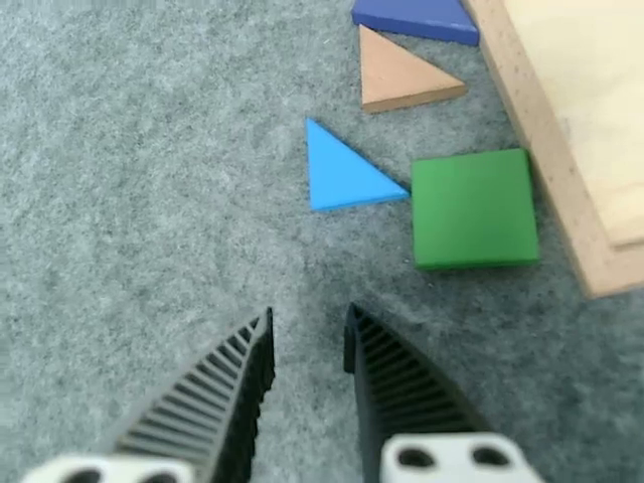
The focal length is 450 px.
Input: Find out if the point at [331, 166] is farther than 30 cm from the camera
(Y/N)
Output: N
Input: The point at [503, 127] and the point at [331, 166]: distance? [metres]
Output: 0.053 m
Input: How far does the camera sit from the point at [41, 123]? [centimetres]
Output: 19.0 cm
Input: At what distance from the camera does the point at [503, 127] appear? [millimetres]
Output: 136 mm
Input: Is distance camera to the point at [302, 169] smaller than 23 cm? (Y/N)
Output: Y
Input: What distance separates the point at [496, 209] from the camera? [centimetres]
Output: 12.5 cm
